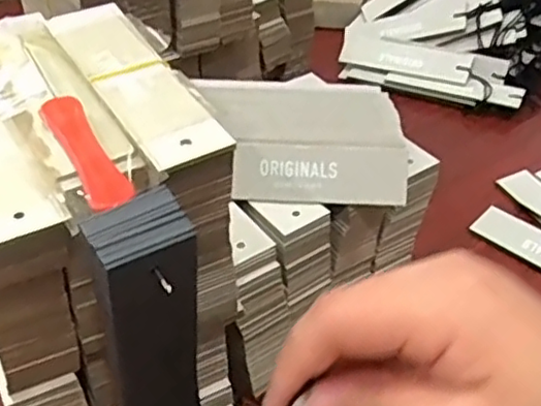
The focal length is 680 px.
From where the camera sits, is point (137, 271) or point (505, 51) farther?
point (505, 51)

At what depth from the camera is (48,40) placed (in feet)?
0.992

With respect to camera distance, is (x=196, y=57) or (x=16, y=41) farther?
(x=196, y=57)

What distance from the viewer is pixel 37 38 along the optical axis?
301mm

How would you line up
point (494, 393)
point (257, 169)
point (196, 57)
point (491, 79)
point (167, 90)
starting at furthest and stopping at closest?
1. point (491, 79)
2. point (196, 57)
3. point (257, 169)
4. point (167, 90)
5. point (494, 393)

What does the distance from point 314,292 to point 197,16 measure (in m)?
0.221

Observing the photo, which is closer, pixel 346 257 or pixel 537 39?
pixel 346 257

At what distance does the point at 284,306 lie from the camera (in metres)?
0.387

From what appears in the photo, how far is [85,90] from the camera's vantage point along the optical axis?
280 mm

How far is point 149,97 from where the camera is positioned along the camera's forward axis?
0.274m

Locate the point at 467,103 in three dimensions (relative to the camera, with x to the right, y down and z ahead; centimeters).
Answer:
(18.3, -9.2, 62.6)

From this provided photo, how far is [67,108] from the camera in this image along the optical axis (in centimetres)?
26.3

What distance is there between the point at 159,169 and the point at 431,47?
48.0 cm

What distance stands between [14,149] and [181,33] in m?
0.249

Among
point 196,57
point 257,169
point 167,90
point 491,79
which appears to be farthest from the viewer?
point 491,79

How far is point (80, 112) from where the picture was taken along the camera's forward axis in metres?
0.263

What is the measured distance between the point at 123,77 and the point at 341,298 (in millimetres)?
138

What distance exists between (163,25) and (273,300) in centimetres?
22.0

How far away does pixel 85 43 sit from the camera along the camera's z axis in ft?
1.001

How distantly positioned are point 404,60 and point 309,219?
13.45 inches

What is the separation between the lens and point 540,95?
64.0 cm

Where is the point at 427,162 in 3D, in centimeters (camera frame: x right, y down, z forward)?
(9.6, -2.5, 41.1)

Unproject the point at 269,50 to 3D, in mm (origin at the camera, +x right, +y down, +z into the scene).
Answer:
(0, -136, 604)
